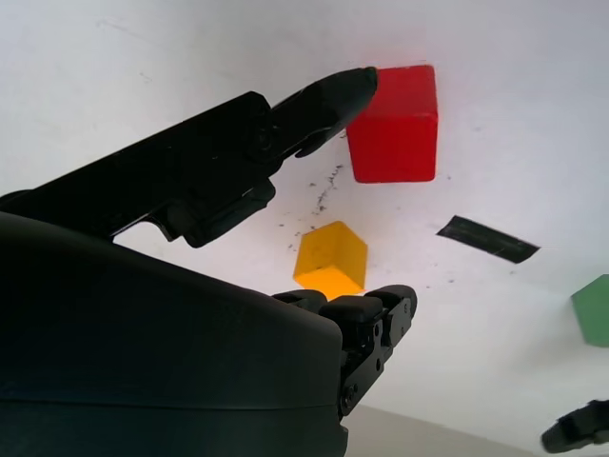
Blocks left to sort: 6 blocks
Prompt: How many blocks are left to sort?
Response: 6 blocks

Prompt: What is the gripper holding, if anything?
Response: Nothing appears to be held.

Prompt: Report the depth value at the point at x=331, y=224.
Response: 344 millimeters

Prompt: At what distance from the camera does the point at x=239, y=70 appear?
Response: 243 millimeters

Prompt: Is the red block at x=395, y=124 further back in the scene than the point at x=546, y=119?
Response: no

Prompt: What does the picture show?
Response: A black robot gripper is over a white surface with red, yellow-orange and green blocks and a strip of black tape.

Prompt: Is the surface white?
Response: Yes, it's white.

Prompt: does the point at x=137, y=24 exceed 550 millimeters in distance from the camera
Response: no

